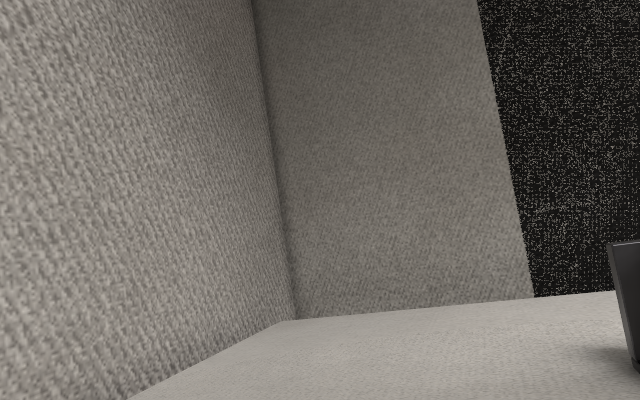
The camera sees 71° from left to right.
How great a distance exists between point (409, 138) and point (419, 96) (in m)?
0.122

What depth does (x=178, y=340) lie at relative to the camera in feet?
2.806

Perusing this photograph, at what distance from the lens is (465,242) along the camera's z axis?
1.206 m

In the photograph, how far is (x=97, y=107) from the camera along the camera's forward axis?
76.7 cm

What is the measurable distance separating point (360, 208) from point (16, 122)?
2.909ft

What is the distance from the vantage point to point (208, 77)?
1.129 meters

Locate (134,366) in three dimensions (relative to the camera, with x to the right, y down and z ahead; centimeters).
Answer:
(-31.0, 27.8, 74.4)

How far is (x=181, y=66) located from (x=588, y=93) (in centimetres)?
100.1

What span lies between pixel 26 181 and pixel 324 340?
541 millimetres

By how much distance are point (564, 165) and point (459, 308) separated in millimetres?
502

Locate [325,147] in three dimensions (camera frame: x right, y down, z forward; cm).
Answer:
(1.7, -16.0, 135.6)

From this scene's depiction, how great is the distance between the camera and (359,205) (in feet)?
4.303

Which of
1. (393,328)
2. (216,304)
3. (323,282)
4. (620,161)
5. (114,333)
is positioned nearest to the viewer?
(114,333)

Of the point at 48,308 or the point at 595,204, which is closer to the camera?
the point at 48,308

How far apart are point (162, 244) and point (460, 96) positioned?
86.6 centimetres

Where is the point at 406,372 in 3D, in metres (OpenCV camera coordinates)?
(0.109, 0.217, 0.560)

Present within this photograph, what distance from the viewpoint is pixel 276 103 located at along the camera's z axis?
141.8cm

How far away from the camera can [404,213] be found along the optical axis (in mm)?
1266

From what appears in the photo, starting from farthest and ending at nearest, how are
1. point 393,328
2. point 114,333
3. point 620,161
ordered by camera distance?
point 620,161 > point 393,328 > point 114,333

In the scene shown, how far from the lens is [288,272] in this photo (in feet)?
4.501

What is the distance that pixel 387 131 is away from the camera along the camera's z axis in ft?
4.239

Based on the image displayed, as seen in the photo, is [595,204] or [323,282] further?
[323,282]

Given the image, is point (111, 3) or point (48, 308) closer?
point (48, 308)
